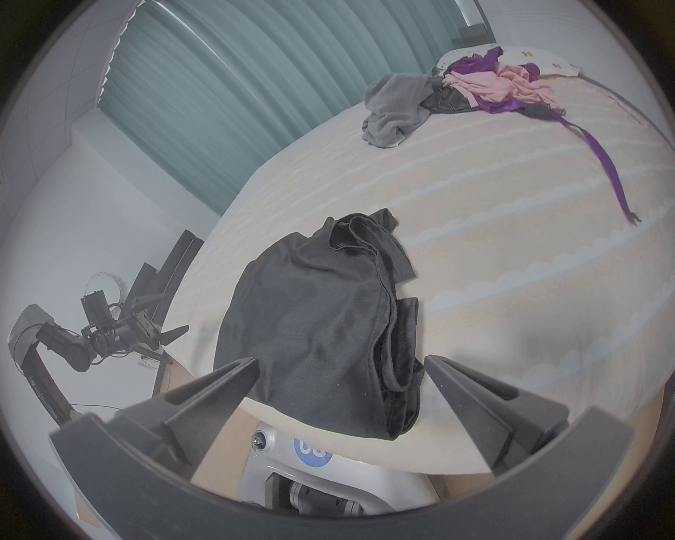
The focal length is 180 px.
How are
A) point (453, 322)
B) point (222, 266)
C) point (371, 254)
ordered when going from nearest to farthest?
point (453, 322), point (371, 254), point (222, 266)

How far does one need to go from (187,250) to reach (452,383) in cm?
270.6

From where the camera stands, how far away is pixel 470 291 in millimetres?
130

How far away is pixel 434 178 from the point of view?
21.7 cm

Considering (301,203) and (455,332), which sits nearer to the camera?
(455,332)

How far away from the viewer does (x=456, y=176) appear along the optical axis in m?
0.198

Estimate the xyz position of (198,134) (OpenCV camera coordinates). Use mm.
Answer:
(-1405, -1378, 1286)

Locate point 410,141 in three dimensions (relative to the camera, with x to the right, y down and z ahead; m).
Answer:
(0.145, -0.257, 0.302)

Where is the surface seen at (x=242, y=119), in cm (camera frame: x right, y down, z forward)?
(-84.1, -134.7, 121.7)

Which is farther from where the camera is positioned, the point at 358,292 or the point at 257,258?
the point at 257,258

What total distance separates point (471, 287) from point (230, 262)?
53.2 cm

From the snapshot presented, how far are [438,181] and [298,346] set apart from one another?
267 millimetres

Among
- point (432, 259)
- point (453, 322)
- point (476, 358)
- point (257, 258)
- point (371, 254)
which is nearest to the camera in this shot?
point (476, 358)

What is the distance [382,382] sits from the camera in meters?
0.122

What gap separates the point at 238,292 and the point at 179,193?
2.620 meters

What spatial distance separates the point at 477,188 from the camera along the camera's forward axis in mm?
172

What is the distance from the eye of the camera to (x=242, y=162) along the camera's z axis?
1.607m

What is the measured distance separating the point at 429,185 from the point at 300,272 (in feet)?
0.690

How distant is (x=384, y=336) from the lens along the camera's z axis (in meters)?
0.142

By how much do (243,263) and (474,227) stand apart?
438 millimetres

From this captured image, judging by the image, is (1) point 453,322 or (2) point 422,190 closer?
(1) point 453,322

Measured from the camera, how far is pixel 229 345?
24.8cm

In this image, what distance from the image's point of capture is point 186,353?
0.367 meters
